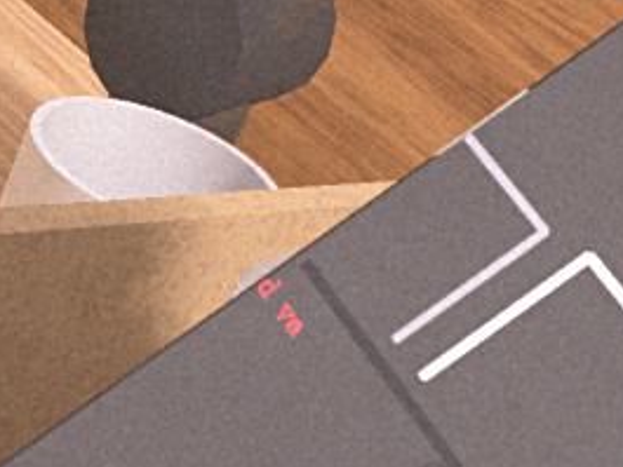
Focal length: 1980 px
Q1. What's the depth to pixel [50, 55]?
A1. ~85.1 cm

Q2. Work out how far pixel [335, 343] is from the camera's viewpoint.
A2. ~21.3 cm

Q3. In this photo, does pixel [264, 428] lie less than 10 cm from the point the shot was taken from?
A3. no

Q4. Which object has the greater depth, pixel [431, 134] or pixel [407, 437]?
A4. pixel [431, 134]

